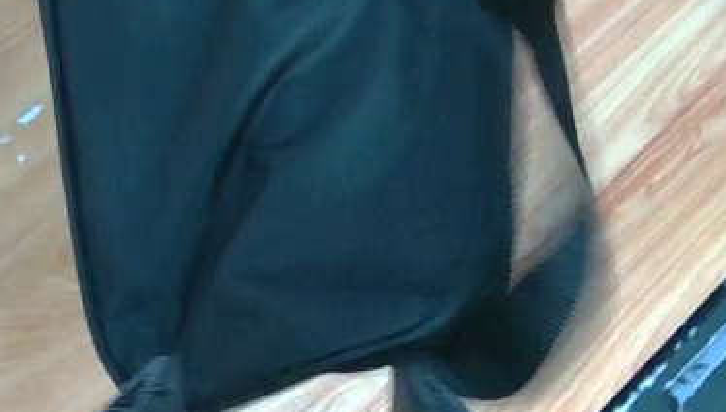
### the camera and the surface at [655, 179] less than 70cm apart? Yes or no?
yes

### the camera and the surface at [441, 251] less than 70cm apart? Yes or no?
yes

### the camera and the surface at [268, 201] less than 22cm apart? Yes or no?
no

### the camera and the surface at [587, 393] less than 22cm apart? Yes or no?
no

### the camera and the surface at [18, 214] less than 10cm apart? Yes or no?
no

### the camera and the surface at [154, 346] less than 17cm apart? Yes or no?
no

